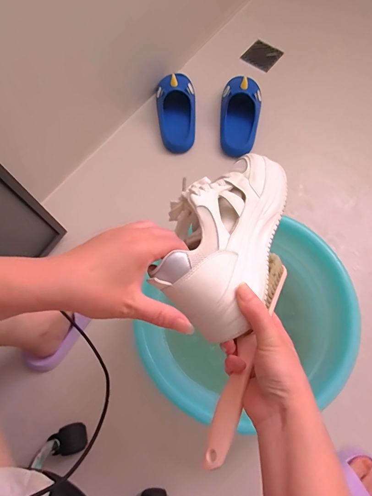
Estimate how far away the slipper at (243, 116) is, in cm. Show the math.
Edge pixels: (244, 76), (234, 158)
Physical size parallel to the image plane: about 20.6 cm
Size in pixels = sqrt((244 - 234)^2 + (158 - 76)^2) = 83 px
Focal length: about 330 px
Distance from the camera = focal length * physical size / size in pixels = 330 * 20.6 / 83 = 81.9 cm
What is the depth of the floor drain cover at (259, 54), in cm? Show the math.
Edge pixels: (240, 59), (283, 53)
Physical size parallel to the image plane: about 12.6 cm
Size in pixels = sqrt((283 - 240)^2 + (59 - 53)^2) = 43 px
Distance from the camera = focal length * physical size / size in pixels = 330 * 12.6 / 43 = 96.7 cm
